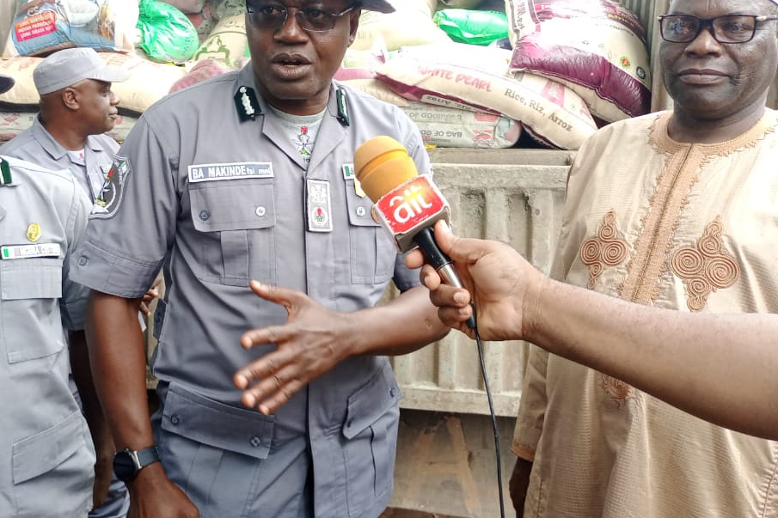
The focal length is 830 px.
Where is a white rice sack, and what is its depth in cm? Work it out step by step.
Pixel: (492, 90)
Endpoints: (390, 59), (597, 125)
Span in the image = √((597 - 390)² + (125 - 59)²) = 217 px
Actual span ≈ 49.9 cm
Distance = focal length · actual span / span in the image = 830 · 49.9 / 217 = 190.9 cm
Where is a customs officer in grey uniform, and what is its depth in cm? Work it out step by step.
Pixel: (72, 118)
Endpoints: (71, 173), (81, 47)
Span in the image = √((81 - 71)² + (173 - 47)²) = 126 px
Actual span ≈ 31.3 cm
Distance = focal length · actual span / span in the image = 830 · 31.3 / 126 = 206.2 cm
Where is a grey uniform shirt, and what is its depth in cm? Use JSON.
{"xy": [210, 256], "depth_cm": 111.3}
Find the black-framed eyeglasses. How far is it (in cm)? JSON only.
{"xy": [714, 27], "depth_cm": 111.3}
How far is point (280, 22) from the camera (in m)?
1.108
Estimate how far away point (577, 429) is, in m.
1.148
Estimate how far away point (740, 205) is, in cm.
106.3
